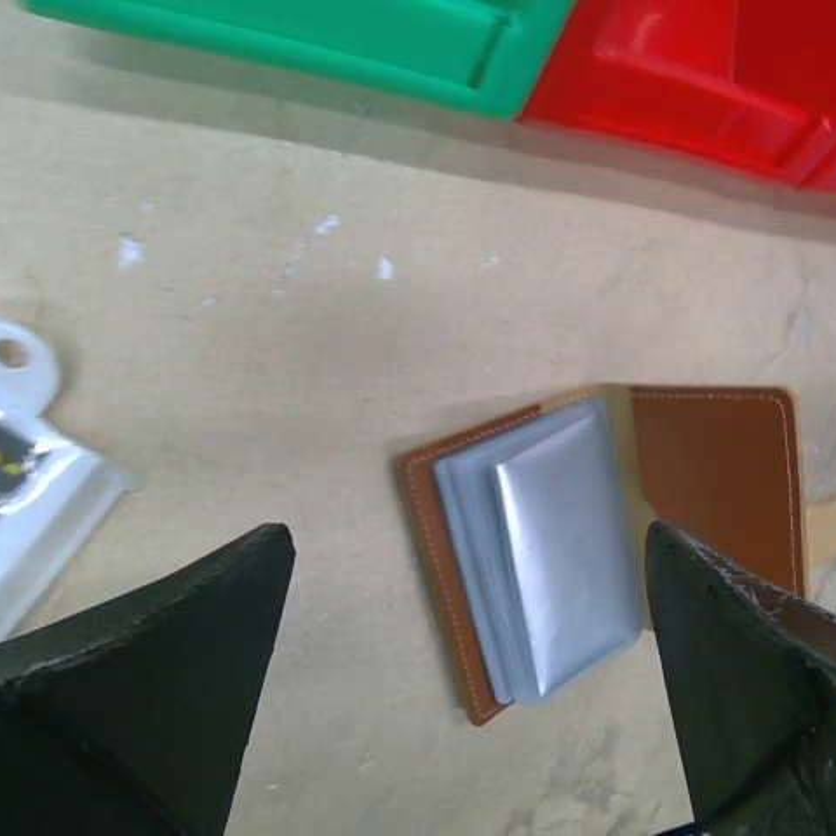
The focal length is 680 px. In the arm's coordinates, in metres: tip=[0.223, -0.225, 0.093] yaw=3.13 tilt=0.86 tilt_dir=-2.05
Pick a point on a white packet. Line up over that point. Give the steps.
White packet: at (25, 495)
Spot straight below the gripper: (359, 482)
Gap right in the image ~ -0.089 m
Gap up in the image ~ 0.004 m
Image right, in the arm's axes = (cos(yaw), sin(yaw)) = (cos(3.13), sin(3.13)) = (-1.000, 0.012)
Image up, in the arm's axes = (-sin(yaw), cos(yaw)) = (-0.012, -1.000)
Move = gap right * image right + gap up * image up = -0.089 * (-1.000, 0.012) + 0.004 * (-0.012, -1.000) = (0.089, -0.005) m
Goal = tip + move = (0.223, -0.225) + (0.089, -0.005) = (0.312, -0.230) m
Length of the move = sqrt(0.089**2 + (-0.005)**2) = 0.089 m
Lined up already (within 0.02 m)? 0.089 >= 0.02, so no
